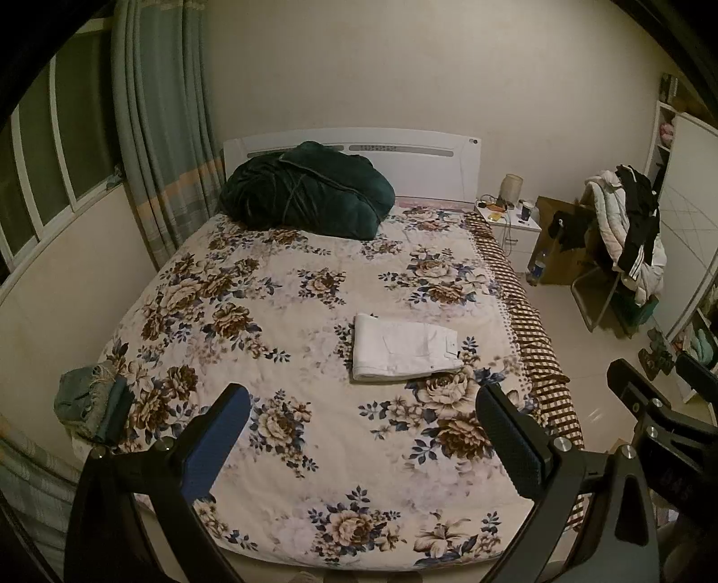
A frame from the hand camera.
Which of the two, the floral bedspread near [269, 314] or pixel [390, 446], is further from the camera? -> the floral bedspread near [269, 314]
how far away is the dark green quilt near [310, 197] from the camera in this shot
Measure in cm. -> 127.3 cm
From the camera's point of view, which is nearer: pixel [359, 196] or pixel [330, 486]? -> pixel [330, 486]
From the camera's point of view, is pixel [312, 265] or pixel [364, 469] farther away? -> pixel [312, 265]
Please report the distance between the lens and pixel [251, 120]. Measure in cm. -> 146.3 cm
